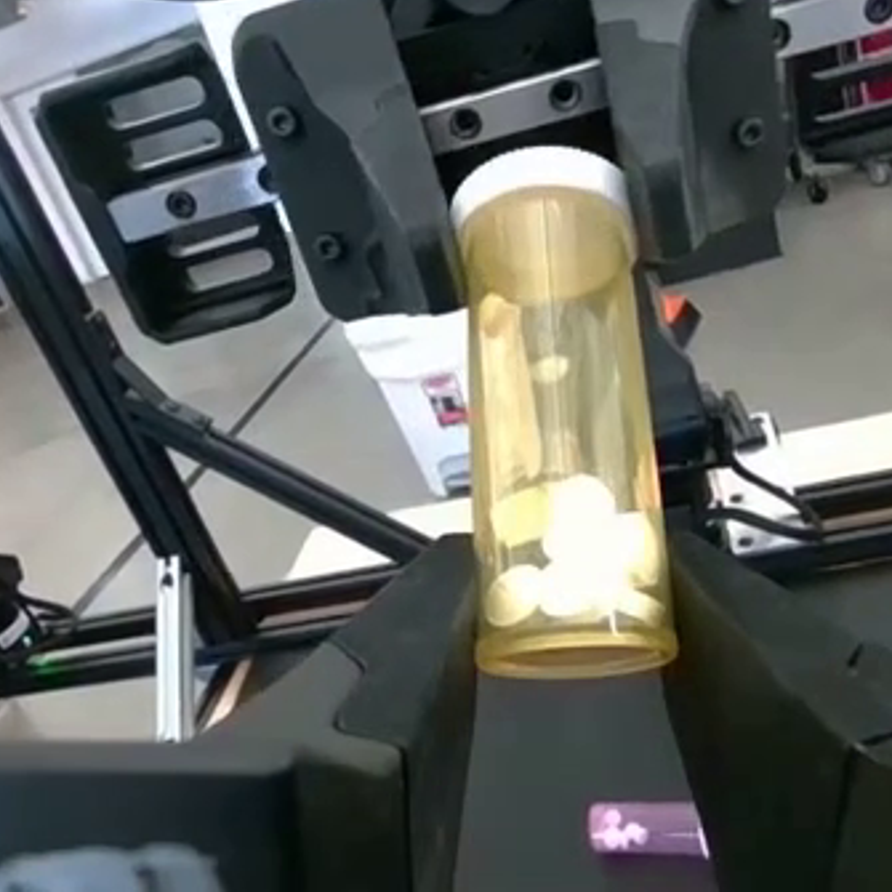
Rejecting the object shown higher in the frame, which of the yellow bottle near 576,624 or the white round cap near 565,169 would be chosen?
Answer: The yellow bottle
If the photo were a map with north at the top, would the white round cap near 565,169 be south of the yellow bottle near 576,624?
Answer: No
